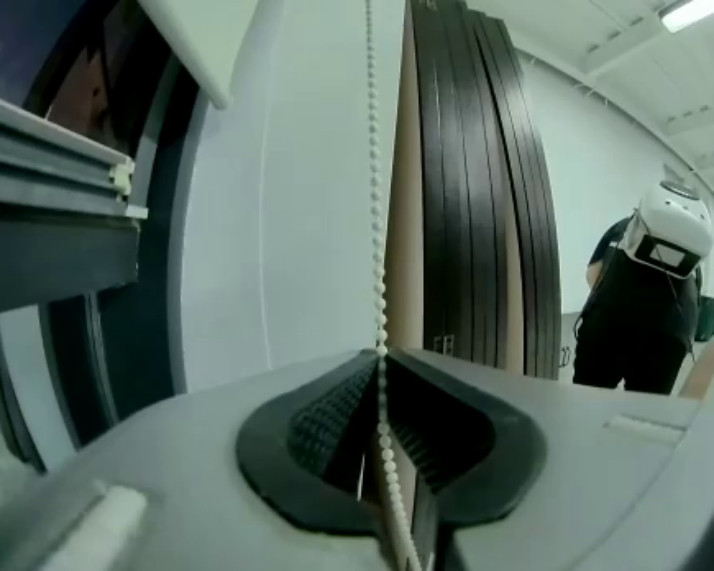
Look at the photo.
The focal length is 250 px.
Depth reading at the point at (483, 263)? About 43.8 cm.
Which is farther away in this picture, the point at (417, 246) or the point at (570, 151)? The point at (570, 151).
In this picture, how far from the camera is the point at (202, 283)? About 27.5 cm.
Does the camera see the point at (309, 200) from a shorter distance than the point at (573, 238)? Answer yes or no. Yes.
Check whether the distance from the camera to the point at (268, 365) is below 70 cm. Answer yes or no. Yes.
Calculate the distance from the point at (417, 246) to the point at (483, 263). About 17.0 cm.
